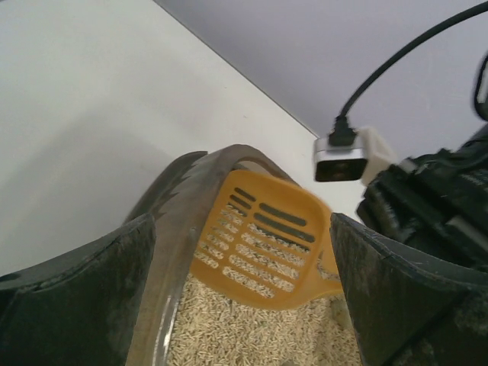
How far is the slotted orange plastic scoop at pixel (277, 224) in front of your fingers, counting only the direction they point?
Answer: 0.040m
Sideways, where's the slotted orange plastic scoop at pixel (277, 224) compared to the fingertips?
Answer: Right by 0.026m
